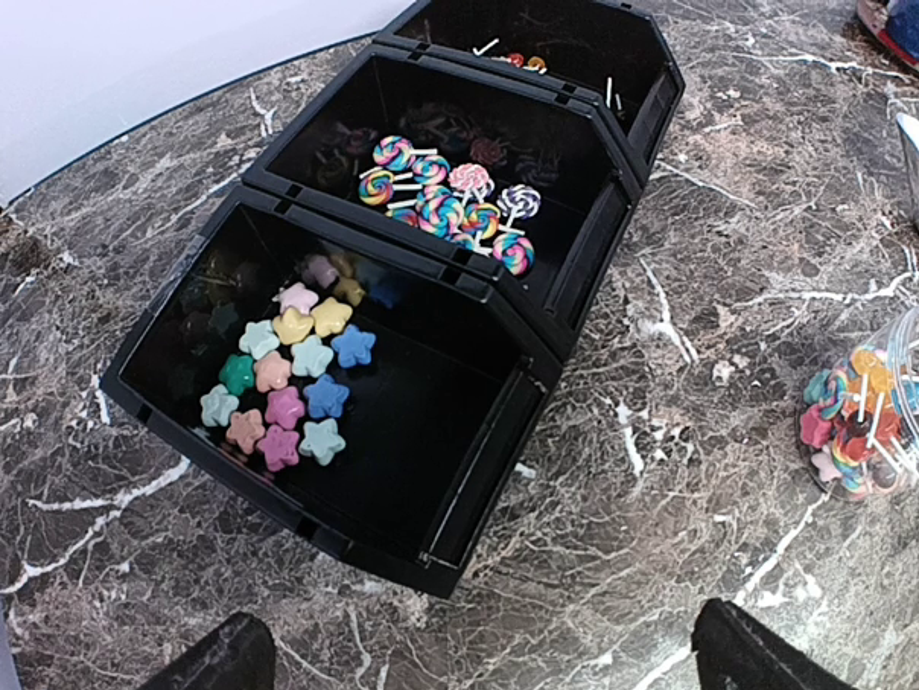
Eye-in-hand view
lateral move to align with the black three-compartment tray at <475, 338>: Left by 0.003 m
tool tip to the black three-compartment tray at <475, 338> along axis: 0.164 m
